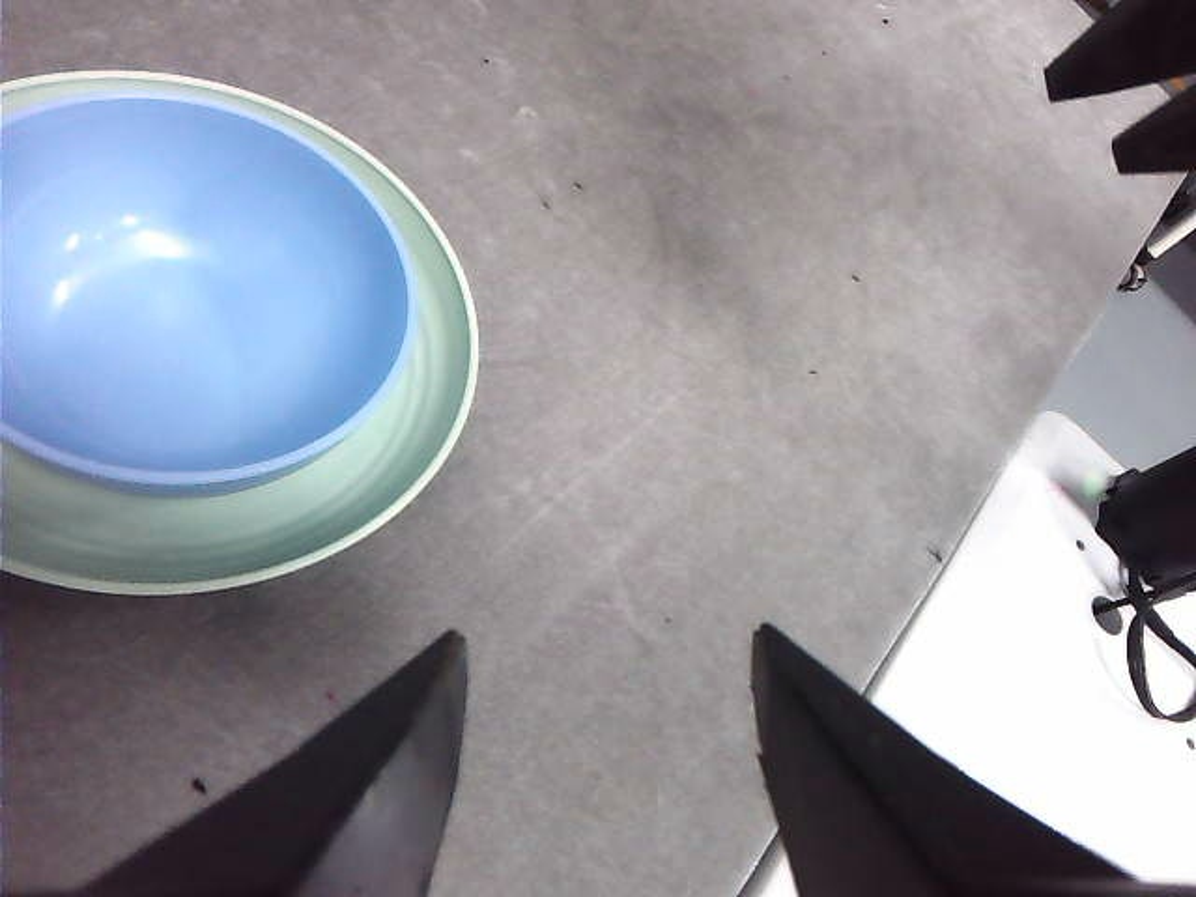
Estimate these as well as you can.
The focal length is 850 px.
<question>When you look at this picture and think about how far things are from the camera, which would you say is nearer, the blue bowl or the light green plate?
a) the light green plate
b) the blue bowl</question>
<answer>a</answer>
